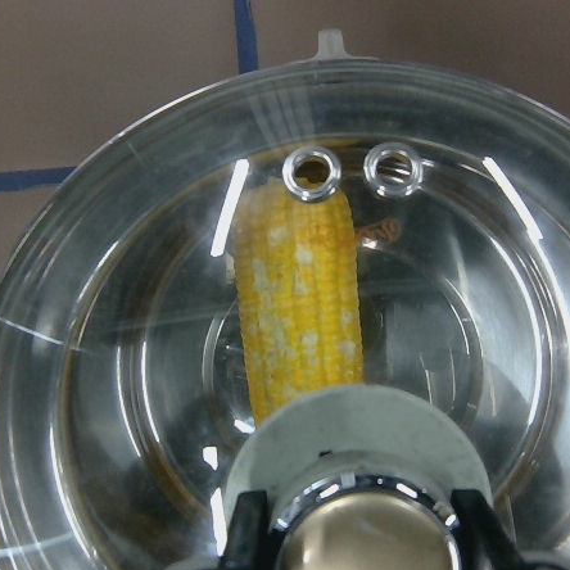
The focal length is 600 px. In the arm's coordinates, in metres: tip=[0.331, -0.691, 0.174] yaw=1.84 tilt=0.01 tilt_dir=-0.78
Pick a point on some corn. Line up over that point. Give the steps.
Corn: pixel (295, 276)
Spot straight below the gripper: (358, 523)
Gap right in the picture ≈ -0.018 m
Gap up in the picture ≈ 0.062 m
Picture right, in the arm's axes = (cos(yaw), sin(yaw)) = (cos(1.84), sin(1.84)) = (-0.266, 0.964)
Picture up, in the arm's axes = (-sin(yaw), cos(yaw)) = (-0.964, -0.266)
Move = gap right · picture right + gap up · picture up = -0.018 · (-0.266, 0.964) + 0.062 · (-0.964, -0.266) = (-0.055, -0.034) m
Target = tip + move = (0.331, -0.691) + (-0.055, -0.034) = (0.276, -0.725) m
Distance to move = √((-0.055)² + (-0.034)²) = 0.065 m
Already lined up (within 0.02 m)? 0.065 ≥ 0.02, so no
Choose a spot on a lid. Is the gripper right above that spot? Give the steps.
Lid: pixel (538, 302)
Spot straight below the gripper: (358, 523)
Gap right in the picture ≈ 0.081 m
Gap up in the picture ≈ 0.047 m
Picture right, in the arm's axes = (cos(yaw), sin(yaw)) = (cos(1.84), sin(1.84)) = (-0.266, 0.964)
Picture up, in the arm's axes = (-sin(yaw), cos(yaw)) = (-0.964, -0.266)
Move = gap right · picture right + gap up · picture up = 0.081 · (-0.266, 0.964) + 0.047 · (-0.964, -0.266) = (-0.067, 0.066) m
Target = tip + move = (0.331, -0.691) + (-0.067, 0.066) = (0.264, -0.625) m
Distance to move = √((-0.067)² + 0.066²) = 0.094 m
Lined up (within 0.02 m)? 0.094 ≥ 0.02, so no
